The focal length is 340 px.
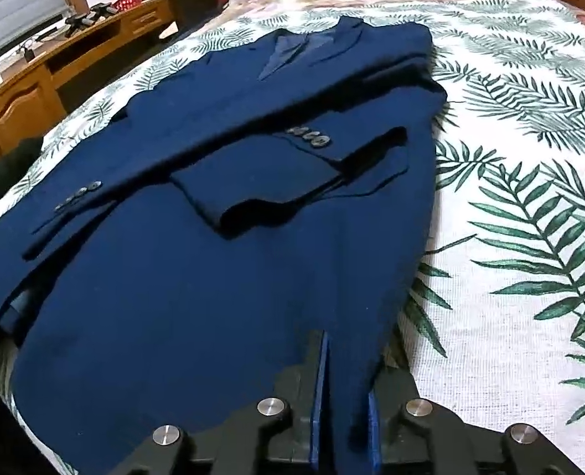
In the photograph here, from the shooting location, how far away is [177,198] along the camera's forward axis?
0.21m

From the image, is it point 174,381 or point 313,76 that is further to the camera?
point 313,76

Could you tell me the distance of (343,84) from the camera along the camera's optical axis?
10.32 inches

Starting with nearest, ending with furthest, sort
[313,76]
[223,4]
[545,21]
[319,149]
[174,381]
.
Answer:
[174,381]
[319,149]
[313,76]
[545,21]
[223,4]

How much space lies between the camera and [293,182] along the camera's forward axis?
0.629ft

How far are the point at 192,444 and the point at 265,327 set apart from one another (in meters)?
0.07

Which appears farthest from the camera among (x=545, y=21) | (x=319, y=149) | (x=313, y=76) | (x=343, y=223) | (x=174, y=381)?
(x=545, y=21)

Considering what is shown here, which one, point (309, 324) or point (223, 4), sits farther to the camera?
point (223, 4)

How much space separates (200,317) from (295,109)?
17.3cm

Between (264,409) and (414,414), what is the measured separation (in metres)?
0.04

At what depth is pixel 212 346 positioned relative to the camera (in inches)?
5.37

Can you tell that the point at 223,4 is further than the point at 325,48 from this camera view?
Yes

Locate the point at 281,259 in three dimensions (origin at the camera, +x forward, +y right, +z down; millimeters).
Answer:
(160, -5, 10)

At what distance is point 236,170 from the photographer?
0.687ft

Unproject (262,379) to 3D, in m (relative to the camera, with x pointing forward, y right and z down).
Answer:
(0.121, -0.012, 0.053)

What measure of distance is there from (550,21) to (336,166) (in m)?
0.56

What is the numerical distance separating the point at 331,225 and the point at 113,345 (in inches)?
4.93

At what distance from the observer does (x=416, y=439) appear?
0.06m

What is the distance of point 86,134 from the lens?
1.504ft

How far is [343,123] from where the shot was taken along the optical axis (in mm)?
236

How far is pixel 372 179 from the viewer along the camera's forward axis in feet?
0.62

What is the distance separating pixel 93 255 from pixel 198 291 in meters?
0.09

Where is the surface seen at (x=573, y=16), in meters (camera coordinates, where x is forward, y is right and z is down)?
(0.362, 0.486, -0.423)
